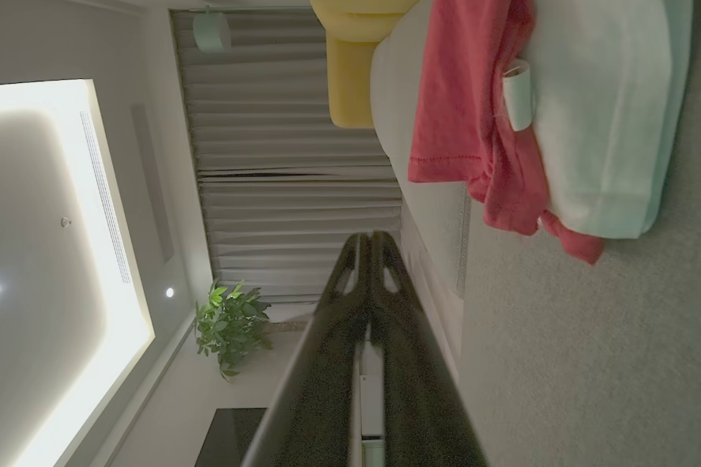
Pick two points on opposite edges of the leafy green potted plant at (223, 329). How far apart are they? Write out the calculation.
Actual size ≈ 70.7 cm
Endpoints: (198, 349), (262, 301)
Size in pixels = √((262 - 198)² + (349 - 301)²) = 80 px
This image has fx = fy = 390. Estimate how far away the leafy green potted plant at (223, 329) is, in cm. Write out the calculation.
Depth = focal length · actual size / size in pixels = 390 · 70.7 / 80 = 344.7 cm
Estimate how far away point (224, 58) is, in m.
3.418
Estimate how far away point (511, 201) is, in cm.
18.9
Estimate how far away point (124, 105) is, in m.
3.014
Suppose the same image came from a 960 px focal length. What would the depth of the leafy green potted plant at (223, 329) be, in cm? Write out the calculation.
Depth = focal length · actual size / size in pixels = 960 · 70.7 / 80 = 848.4 cm
